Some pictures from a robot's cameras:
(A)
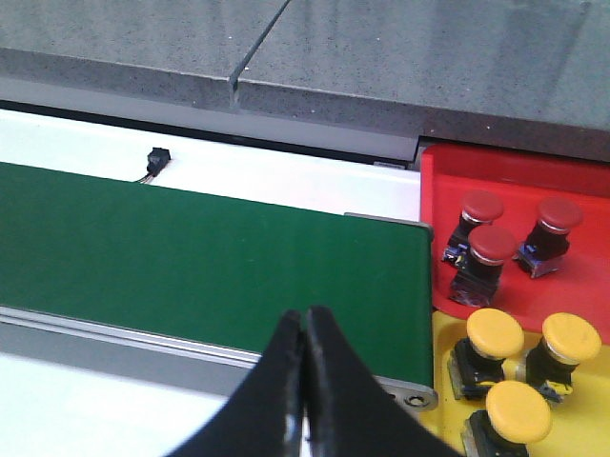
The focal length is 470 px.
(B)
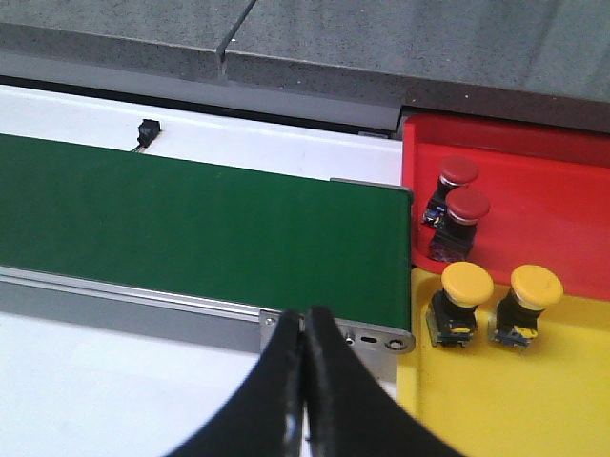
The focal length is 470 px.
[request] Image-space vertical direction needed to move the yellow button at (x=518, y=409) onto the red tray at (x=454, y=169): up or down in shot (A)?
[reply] Up.
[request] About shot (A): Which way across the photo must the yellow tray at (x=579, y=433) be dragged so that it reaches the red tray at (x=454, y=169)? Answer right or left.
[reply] Left.
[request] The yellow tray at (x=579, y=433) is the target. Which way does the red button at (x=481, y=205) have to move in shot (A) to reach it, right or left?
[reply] Right.
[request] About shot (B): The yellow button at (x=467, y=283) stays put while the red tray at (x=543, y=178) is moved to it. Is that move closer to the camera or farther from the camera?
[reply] Closer.
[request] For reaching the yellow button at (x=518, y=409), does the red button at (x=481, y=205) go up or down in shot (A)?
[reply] Down.
